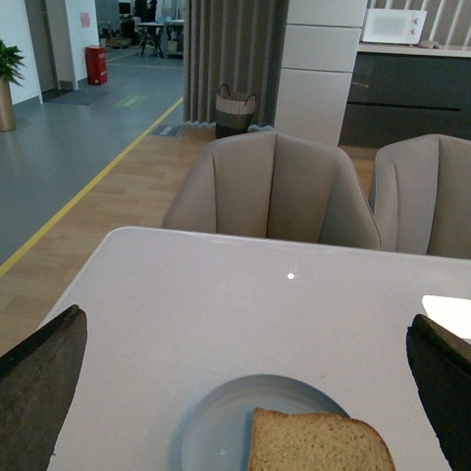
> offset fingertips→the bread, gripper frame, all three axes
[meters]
0.105 metres to the right, 0.310 metres down, 0.163 metres forward
